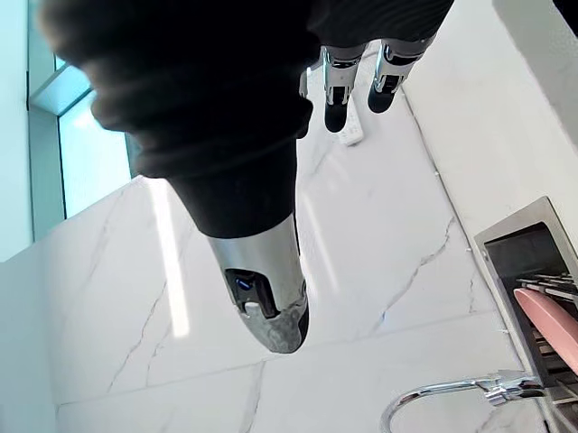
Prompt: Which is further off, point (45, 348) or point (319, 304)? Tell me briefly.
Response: Point (45, 348), by depth.

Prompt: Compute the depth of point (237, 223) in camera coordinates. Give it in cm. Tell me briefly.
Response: Close to 6.3 centimetres.

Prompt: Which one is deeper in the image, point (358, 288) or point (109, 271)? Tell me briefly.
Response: It's point (109, 271).

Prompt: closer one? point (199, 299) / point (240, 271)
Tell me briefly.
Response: Should be point (240, 271).

